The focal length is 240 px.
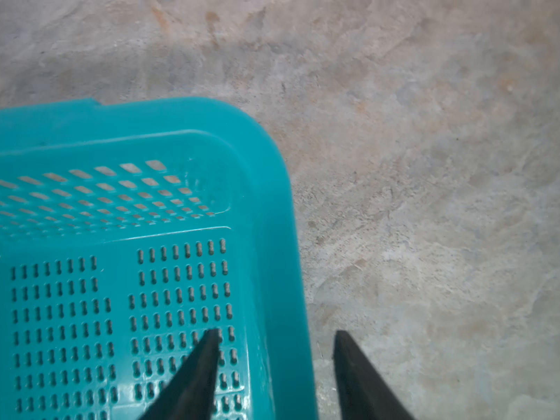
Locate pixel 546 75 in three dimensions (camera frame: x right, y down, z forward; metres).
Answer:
(0.209, -0.098, 0.182)

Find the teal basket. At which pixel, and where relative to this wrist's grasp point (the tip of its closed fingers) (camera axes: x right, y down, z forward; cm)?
(279, 203), offset (-0.2, -5.3, -0.6)

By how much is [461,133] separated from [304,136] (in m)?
0.121

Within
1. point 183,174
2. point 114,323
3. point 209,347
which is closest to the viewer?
point 209,347

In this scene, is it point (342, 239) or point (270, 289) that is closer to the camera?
point (270, 289)

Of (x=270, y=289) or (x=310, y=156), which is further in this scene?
(x=310, y=156)

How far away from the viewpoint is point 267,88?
18.3cm

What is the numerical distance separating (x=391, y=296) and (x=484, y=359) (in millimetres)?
81

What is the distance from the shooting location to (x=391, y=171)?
0.177 metres

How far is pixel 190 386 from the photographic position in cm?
6.8

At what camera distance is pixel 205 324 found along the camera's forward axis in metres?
0.169

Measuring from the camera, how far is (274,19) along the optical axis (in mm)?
187

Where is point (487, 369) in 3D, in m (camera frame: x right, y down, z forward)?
(0.153, 0.110, 0.171)

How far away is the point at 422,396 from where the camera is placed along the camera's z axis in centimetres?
17.1

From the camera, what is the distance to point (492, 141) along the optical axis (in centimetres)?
17.9

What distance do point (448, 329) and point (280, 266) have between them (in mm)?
164

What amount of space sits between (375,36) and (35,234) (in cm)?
27.9

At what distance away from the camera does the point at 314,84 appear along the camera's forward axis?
18.1 centimetres
